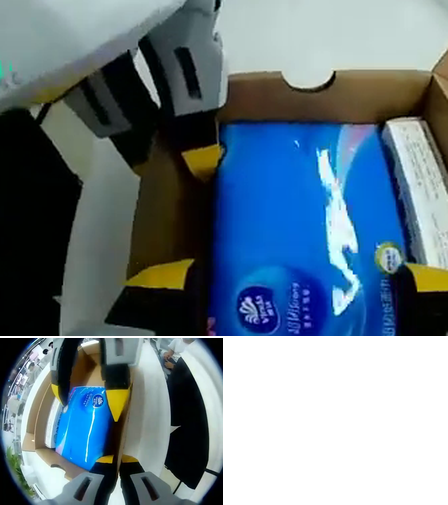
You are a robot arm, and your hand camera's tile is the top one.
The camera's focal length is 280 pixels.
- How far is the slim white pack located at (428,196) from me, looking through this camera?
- Maybe 0.11 m.
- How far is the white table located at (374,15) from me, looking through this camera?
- Maybe 0.33 m.
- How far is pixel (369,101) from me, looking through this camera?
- Maybe 0.14 m.
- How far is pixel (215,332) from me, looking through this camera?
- Maybe 0.11 m.
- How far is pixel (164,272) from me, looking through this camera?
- Maybe 0.10 m.
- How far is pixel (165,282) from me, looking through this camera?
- Maybe 0.10 m.
